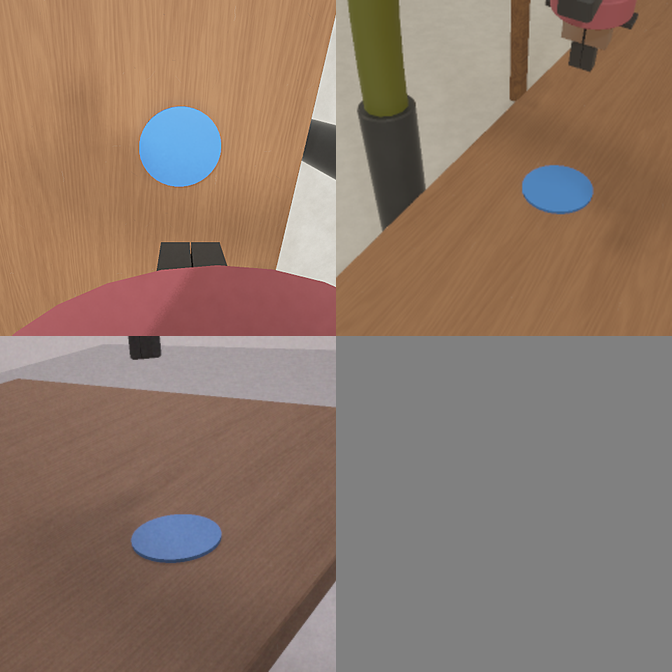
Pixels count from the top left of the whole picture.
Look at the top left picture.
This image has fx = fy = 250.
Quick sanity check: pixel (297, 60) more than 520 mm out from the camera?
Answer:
no
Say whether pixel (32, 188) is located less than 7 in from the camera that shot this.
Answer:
no
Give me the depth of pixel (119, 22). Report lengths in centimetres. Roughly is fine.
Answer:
24 cm
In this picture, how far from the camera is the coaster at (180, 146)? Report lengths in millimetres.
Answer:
275 mm
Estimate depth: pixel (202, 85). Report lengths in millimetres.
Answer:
258 mm
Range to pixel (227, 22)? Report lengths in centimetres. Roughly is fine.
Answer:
24 cm
